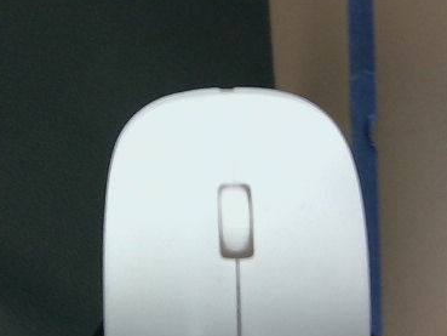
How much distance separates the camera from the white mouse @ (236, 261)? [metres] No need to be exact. It's about 0.12 metres away.
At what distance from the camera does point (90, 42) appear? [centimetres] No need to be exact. About 21 centimetres from the camera.
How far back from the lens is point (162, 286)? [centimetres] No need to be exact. That's 12 centimetres.
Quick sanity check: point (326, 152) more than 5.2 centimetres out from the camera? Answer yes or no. yes
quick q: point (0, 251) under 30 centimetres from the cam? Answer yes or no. yes
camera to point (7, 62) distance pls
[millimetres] The camera is 211 millimetres from point (7, 62).
